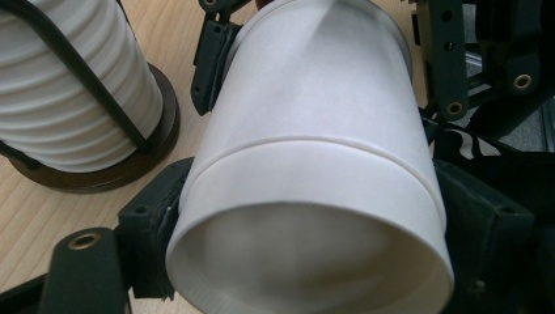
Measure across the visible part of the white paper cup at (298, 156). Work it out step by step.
True size ≈ 5.5 cm
Endpoints: (196, 157), (429, 155)
Size in the image = √((429 − 196)² + (157 − 155)²) = 233 px
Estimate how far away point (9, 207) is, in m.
0.171
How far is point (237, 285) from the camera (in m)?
0.083
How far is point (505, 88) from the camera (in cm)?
10.0
